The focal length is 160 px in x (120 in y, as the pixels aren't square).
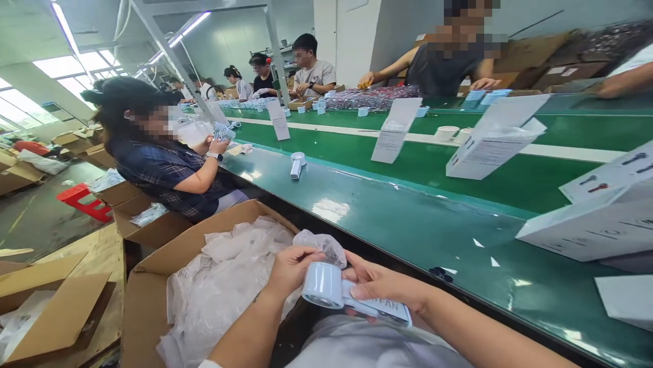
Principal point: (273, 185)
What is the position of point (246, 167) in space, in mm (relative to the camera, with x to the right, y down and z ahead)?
(-144, -125, 847)

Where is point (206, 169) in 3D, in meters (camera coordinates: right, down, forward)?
(-0.311, -0.096, 0.735)

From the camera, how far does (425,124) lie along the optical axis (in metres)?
0.808

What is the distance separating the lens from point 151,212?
1.456 meters

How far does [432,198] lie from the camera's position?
436 mm

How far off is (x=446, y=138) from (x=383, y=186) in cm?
40.9

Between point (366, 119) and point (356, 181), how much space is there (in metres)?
0.695

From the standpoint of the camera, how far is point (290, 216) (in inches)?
50.53

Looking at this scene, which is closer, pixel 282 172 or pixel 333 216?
pixel 333 216

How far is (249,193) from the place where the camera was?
3.144 feet

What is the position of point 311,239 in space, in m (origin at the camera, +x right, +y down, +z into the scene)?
(0.083, 0.161, 0.357)

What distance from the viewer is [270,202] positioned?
1256mm

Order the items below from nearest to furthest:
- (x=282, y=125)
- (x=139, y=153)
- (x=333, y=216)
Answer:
(x=333, y=216)
(x=139, y=153)
(x=282, y=125)

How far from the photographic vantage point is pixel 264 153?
0.869 metres

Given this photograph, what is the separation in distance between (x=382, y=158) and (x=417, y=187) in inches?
6.89

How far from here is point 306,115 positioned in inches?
49.78

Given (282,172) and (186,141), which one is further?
(186,141)

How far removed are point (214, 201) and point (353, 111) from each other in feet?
3.828

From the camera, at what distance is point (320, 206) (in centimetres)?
51.2

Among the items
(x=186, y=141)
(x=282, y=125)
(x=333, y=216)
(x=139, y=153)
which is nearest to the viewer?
(x=333, y=216)

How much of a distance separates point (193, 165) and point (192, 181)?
10.8 centimetres

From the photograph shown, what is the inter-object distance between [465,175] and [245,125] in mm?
1322

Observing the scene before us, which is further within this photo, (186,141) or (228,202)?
(186,141)
